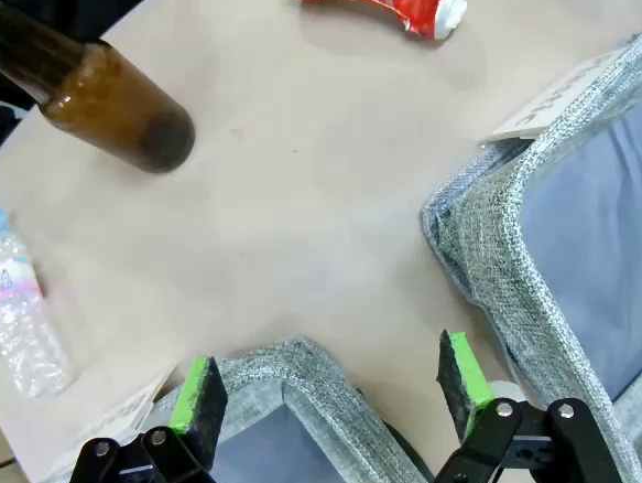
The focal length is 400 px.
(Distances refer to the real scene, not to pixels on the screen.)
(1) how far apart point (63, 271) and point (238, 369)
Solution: Somewhere around 19.5cm.
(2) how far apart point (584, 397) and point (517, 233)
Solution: Somewhere around 7.8cm.
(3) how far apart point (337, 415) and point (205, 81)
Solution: Somewhere around 24.6cm.
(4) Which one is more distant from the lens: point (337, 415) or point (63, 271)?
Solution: Point (63, 271) sits farther back.
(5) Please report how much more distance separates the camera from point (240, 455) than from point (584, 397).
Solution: 10.9cm, approximately.
